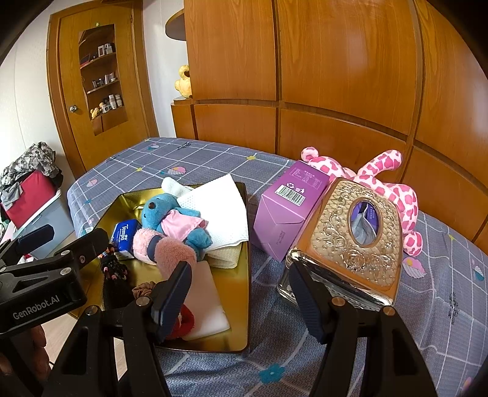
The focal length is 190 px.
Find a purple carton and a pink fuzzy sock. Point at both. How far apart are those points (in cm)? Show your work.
Purple carton: pixel (286, 210), depth ≈ 21.7 cm
Pink fuzzy sock: pixel (171, 249), depth ≈ 22.3 cm
Gap across the image ≈ 15.0 cm
Depth gap = 22.3 − 21.7 = 0.6 cm
Distance = √(gap across the image² + depth gap²) = √(15.0² + 0.6²) = 15.0 cm
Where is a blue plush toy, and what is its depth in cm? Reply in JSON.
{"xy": [158, 210], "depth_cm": 28.2}
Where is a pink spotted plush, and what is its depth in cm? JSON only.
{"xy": [393, 186], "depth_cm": 22.0}
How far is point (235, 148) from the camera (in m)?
0.624
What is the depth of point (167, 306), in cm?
7.2
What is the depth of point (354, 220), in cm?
18.4
